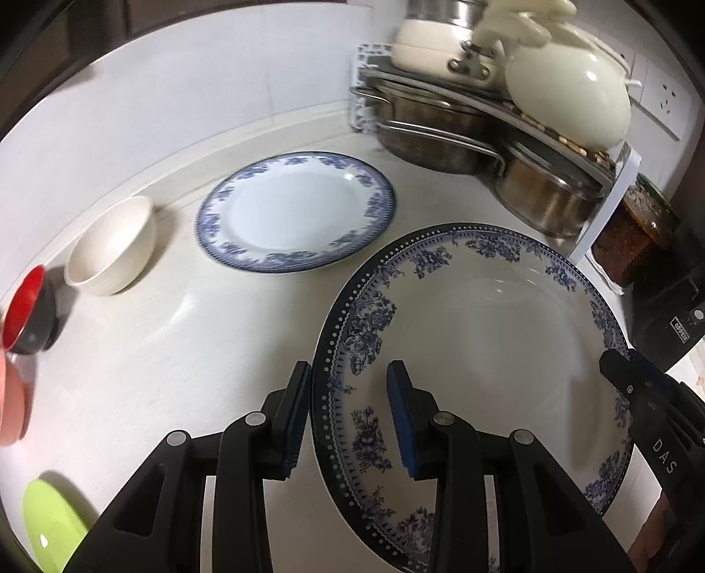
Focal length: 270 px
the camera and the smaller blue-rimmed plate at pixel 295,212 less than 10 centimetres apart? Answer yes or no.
No.
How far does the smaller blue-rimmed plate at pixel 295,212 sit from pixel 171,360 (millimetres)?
190 millimetres or so.
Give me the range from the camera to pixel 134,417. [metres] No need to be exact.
0.15 metres or so.
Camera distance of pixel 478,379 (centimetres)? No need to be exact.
I'd estimate 14 centimetres.
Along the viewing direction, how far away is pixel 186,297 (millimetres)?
The depth is 211 millimetres.
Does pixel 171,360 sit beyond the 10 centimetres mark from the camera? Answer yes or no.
Yes.
